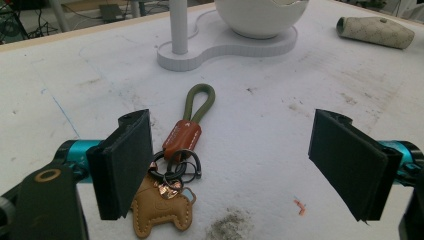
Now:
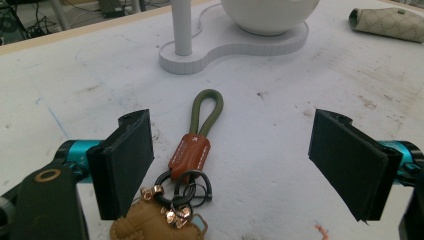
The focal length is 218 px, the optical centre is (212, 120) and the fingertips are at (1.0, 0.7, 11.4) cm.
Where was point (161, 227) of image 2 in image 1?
[154, 197]
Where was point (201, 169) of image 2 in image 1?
[192, 149]
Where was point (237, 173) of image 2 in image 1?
[225, 155]
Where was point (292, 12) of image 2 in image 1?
[281, 17]
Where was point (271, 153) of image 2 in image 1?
[257, 140]
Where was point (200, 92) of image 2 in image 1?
[194, 86]
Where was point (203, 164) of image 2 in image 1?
[194, 146]
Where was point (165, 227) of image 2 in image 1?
[158, 197]
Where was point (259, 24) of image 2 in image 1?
[251, 27]
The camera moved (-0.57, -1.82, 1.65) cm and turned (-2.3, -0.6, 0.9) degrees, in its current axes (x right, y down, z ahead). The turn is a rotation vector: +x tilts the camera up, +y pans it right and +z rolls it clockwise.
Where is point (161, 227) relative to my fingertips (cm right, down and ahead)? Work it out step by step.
Same point in image 1: (154, 197)
Lens distortion: small
Corrected for the turn = (154, 197) rotated by (2.3, 0.6, -0.9) degrees = (158, 188)
Shift in y = 188 − 227 = -39 px
Pixels from centre = 188 − 120 = 68 px
Depth = (focal length × move down − pixels from centre × move ahead) / shift = (218 × (-1.82) − 68 × 1.65) / (-39) = (-396.76 − 112.2) / (-39) = -508.96 / (-39) = 13.1 cm
Right of the camera = (x − centre x) × depth / focal length = (161 − 212) × 13.1 / 218 = -3.1 cm
Down from the camera = (y − centre y) × depth / focal length = (227 − 120) × 13.1 / 218 = 6.4 cm
From the fingertips = (right, down, depth) − fingertips = (-3.1, 6.4, 13.1) − (1.0, 0.7, 11.4) = (-4.1, 5.7, 1.7) cm
Between the fingers? no
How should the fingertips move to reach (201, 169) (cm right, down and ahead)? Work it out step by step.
Same point in image 1: (192, 149)
Lens distortion: small
Corrected for the turn = (192, 149) rotated by (2.3, 0.6, -0.9) degrees = (195, 140)
Shift in y = 140 − 169 = -29 px
Pixels from centre = 140 − 120 = 20 px
Depth = (focal length × move down − pixels from centre × move ahead) / shift = (218 × (-1.82) − 20 × 1.65) / (-29) = (-396.76 − 33) / (-29) = -429.76 / (-29) = 14.8 cm
Right of the camera = (x − centre x) × depth / focal length = (201 − 212) × 14.8 / 218 = -0.7 cm
Down from the camera = (y − centre y) × depth / focal length = (169 − 120) × 14.8 / 218 = 3.3 cm
From the fingertips = (right, down, depth) − fingertips = (-0.7, 3.3, 14.8) − (1.0, 0.7, 11.4) = (-1.7, 2.6, 3.4) cm
Between the fingers? no
